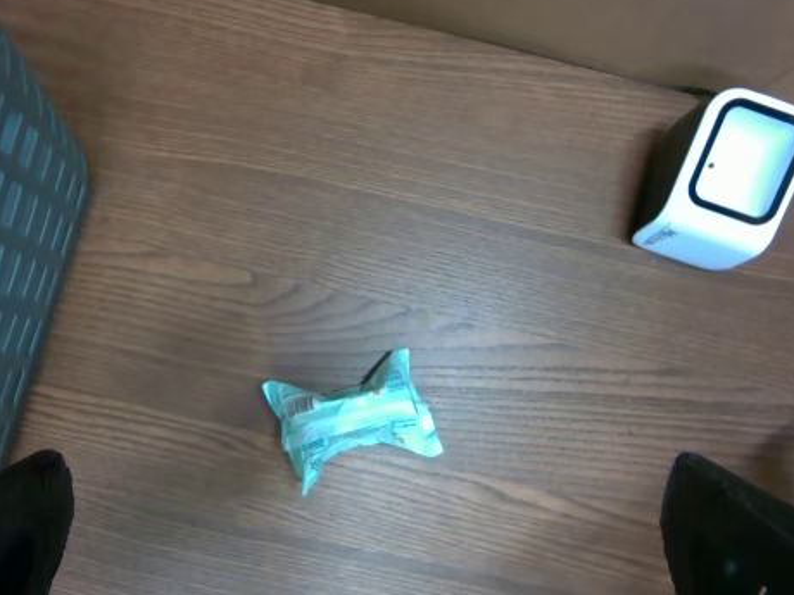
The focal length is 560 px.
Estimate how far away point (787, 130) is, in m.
0.420
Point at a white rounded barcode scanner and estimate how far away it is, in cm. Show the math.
Pixel: (730, 157)
Edge pixels: (689, 263), (757, 93)
Apparent size = sqrt((757 - 689)**2 + (263 - 93)**2) = 183 px
True size ~ 13.8 cm
Depth = focal length * true size / apparent size = 560 * 13.8 / 183 = 42.2 cm
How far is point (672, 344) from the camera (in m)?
0.478
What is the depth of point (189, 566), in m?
0.424
